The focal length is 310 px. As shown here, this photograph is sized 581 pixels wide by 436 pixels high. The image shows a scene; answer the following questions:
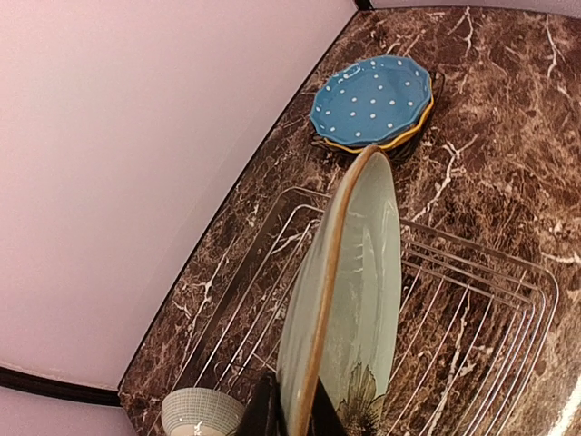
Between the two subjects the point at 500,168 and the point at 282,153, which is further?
the point at 282,153

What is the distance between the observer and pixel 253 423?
0.063m

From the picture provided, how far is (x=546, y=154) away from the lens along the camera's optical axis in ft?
0.964

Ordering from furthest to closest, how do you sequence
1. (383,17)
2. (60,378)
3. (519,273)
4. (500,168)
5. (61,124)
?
(383,17)
(60,378)
(61,124)
(500,168)
(519,273)

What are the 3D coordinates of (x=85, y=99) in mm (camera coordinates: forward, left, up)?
(400, 312, 189)

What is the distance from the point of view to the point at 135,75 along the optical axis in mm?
441

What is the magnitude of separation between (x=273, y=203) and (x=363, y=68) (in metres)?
0.282

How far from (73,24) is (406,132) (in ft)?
1.726

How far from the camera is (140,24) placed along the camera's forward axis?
1.349 feet

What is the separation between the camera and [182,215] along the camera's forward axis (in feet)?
1.933

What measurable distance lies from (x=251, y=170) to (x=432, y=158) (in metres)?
0.342

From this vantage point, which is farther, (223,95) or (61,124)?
(223,95)

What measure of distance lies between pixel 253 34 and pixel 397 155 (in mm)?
381

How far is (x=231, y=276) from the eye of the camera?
51.1 centimetres

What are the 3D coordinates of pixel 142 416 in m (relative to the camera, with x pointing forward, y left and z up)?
(0.483, 0.274, -0.387)

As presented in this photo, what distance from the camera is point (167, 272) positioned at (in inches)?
23.70

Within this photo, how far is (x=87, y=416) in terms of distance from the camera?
475 mm
